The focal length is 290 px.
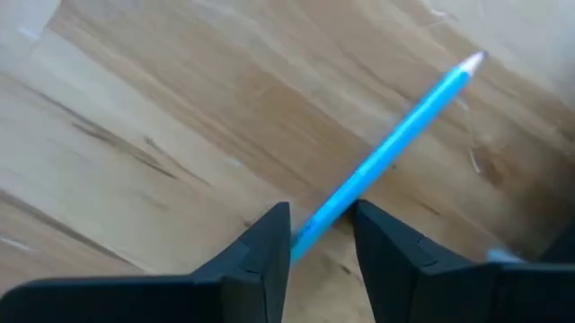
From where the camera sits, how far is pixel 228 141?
0.11 meters

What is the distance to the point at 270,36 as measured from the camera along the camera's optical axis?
10.5 centimetres

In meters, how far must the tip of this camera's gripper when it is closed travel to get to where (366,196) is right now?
0.02

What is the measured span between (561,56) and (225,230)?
0.15 m

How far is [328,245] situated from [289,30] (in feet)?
0.27

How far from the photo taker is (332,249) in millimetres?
117

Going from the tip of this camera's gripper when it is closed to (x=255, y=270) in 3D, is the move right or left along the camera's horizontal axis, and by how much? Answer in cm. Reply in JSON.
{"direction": "left", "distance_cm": 1.8}

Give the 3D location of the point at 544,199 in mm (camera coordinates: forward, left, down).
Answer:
(120, -104, 15)

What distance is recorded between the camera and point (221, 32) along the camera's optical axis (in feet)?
0.34

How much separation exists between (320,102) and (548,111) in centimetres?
9.1

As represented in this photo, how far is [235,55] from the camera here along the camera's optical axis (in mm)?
105

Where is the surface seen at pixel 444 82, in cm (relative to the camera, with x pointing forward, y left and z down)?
(10.9, -5.6, -3.0)

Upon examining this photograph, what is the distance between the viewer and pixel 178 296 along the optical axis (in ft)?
0.12

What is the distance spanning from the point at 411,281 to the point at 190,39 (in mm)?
101

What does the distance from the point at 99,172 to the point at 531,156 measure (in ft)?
0.55

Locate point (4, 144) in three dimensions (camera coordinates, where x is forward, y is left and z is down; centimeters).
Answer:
(10.4, 10.4, -0.7)

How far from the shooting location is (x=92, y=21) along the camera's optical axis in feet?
0.33

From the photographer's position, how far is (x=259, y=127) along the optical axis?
109 millimetres

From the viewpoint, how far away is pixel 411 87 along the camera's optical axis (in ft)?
0.36

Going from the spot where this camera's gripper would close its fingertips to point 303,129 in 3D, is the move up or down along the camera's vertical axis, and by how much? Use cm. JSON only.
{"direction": "up", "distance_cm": 3.1}

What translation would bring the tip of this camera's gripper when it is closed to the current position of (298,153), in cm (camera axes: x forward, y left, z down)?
(0.2, 0.8, -2.2)
